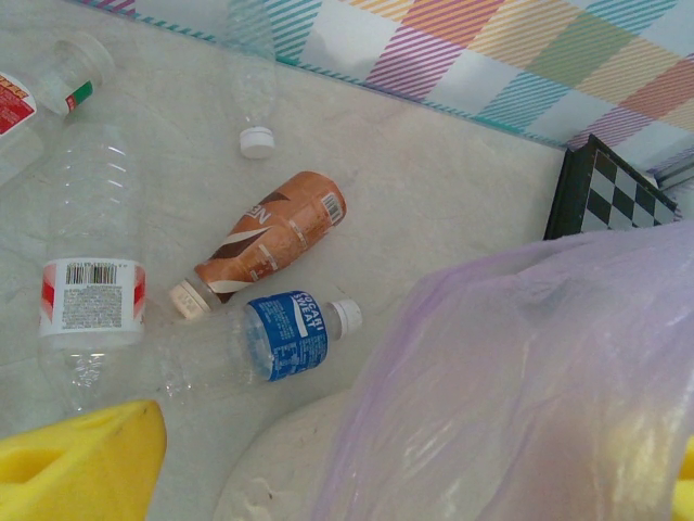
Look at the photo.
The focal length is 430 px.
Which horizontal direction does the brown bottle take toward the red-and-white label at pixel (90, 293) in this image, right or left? Left
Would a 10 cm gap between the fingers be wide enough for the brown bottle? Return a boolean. True
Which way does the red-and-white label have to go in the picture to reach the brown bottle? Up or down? Up
